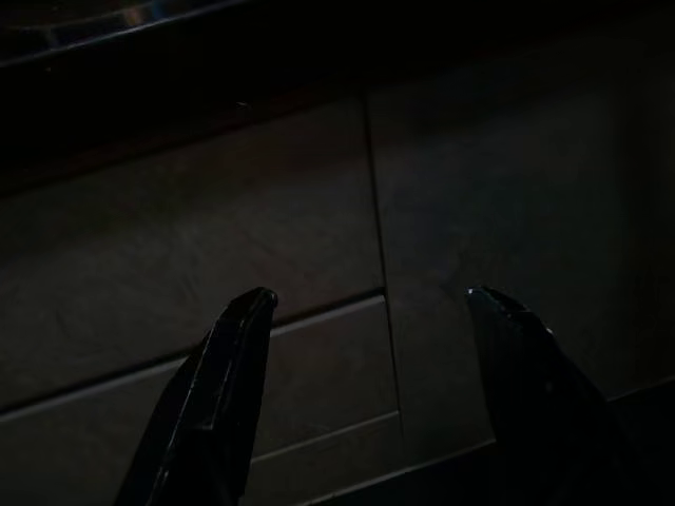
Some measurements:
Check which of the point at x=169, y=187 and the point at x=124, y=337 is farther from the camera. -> point at x=124, y=337
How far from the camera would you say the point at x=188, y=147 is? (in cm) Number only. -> 23.8
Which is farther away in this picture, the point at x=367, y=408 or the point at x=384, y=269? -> point at x=367, y=408
